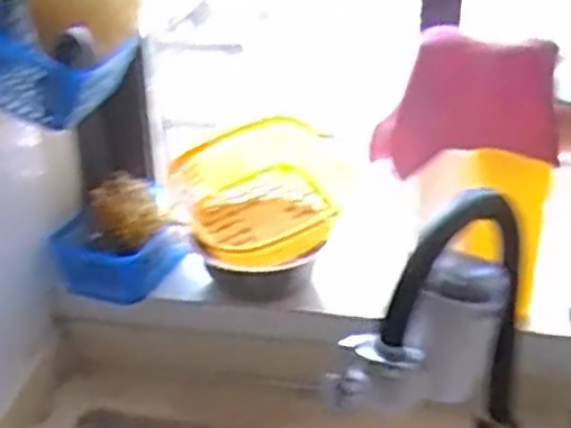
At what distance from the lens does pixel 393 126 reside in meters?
0.830

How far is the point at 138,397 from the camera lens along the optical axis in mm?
938

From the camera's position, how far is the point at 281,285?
36.23 inches

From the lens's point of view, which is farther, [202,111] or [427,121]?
[202,111]

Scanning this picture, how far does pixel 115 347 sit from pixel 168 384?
7.3 centimetres

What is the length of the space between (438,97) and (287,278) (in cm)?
26.2

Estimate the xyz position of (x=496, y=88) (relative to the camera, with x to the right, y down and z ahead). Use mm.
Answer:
(199, -119, 785)

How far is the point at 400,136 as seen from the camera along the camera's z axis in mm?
828

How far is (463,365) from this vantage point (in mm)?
587

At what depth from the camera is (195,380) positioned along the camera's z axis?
3.092 ft

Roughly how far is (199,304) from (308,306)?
4.83 inches

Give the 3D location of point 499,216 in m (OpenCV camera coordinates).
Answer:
(0.165, 0.002, 0.644)

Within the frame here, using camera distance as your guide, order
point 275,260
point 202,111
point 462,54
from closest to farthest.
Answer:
point 462,54 → point 275,260 → point 202,111

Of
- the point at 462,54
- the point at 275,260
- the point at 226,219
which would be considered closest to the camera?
the point at 462,54

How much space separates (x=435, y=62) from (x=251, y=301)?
335 millimetres

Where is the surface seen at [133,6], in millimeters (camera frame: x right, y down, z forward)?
(-149, -203, 800)

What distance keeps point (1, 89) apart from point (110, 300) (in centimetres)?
28.6

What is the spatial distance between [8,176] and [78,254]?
0.158 m

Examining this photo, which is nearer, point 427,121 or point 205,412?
point 427,121

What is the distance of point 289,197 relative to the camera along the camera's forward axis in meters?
1.002

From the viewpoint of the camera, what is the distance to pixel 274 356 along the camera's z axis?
37.17 inches

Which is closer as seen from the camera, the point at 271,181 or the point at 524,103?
the point at 524,103

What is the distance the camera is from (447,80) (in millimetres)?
786
